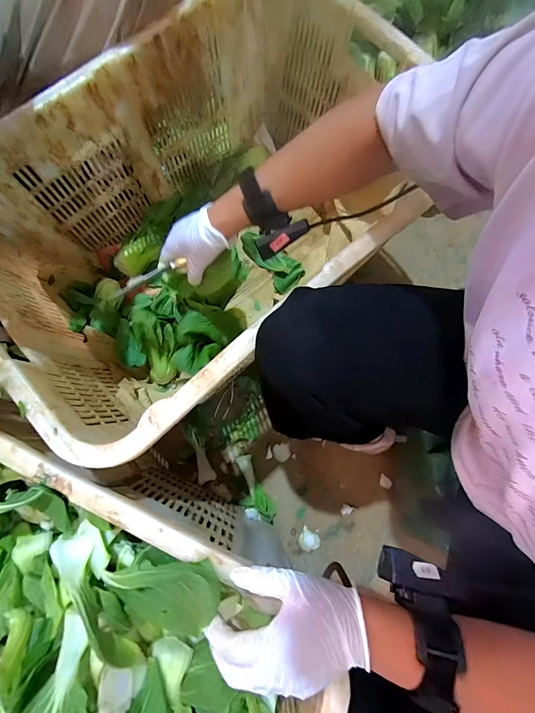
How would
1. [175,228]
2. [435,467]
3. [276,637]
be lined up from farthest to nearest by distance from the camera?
[435,467], [175,228], [276,637]

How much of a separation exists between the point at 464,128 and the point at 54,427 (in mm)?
443

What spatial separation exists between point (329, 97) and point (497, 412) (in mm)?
610

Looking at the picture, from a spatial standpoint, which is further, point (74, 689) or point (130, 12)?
point (130, 12)

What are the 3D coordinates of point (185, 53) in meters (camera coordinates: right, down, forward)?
(-0.130, -0.473, 0.482)

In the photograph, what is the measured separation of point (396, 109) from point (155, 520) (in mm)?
441

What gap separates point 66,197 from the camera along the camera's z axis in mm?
537

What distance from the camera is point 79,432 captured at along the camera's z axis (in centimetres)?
35.7

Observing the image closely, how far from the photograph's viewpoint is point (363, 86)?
0.523m

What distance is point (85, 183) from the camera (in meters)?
0.544

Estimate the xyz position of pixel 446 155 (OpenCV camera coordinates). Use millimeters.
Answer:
(134, -154, 256)

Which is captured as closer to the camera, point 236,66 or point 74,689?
point 74,689

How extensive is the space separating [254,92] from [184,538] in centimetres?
76.4

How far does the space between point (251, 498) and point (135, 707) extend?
0.361m

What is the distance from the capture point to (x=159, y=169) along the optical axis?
631mm

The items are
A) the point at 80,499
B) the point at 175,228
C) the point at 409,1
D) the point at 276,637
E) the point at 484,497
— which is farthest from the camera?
the point at 409,1

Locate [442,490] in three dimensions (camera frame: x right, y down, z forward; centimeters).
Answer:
(24.2, 18.6, 50.2)

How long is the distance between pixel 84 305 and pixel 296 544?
0.632 metres

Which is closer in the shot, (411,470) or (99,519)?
(99,519)

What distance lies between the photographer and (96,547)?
360 mm

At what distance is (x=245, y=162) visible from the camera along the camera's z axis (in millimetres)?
694

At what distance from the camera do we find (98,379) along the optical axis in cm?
55.1

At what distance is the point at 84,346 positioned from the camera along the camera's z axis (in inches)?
23.28
